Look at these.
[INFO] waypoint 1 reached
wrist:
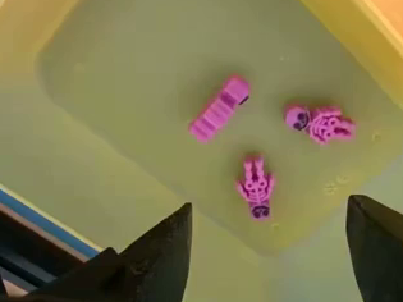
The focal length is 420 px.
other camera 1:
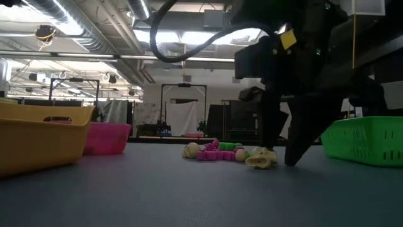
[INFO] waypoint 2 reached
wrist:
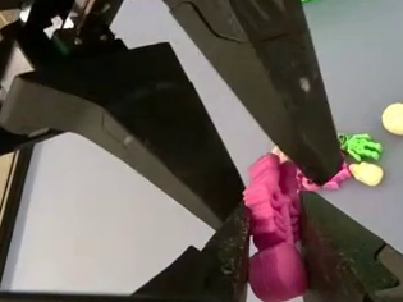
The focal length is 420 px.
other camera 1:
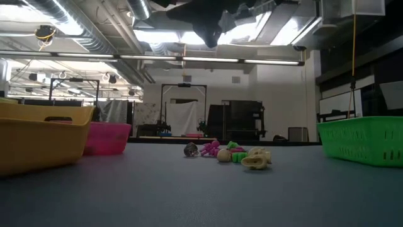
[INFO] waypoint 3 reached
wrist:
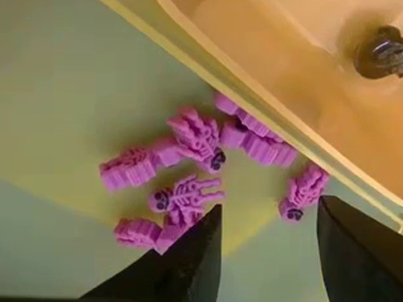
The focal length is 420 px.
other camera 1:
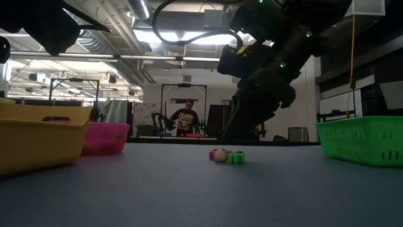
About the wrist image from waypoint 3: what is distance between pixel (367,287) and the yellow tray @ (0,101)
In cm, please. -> ~14.4 centimetres
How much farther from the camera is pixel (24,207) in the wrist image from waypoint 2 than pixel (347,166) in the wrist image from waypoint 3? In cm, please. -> 42.8 centimetres
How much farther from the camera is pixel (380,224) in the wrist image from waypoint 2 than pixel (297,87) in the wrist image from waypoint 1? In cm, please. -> 7.4 centimetres
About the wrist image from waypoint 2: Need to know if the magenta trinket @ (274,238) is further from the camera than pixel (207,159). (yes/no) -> no
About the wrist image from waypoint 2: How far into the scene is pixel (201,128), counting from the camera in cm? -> ~13.3 centimetres
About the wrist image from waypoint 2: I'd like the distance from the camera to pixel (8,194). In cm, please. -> ~56.2 centimetres
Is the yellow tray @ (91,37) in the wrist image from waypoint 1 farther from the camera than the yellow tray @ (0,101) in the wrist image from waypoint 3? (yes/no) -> yes
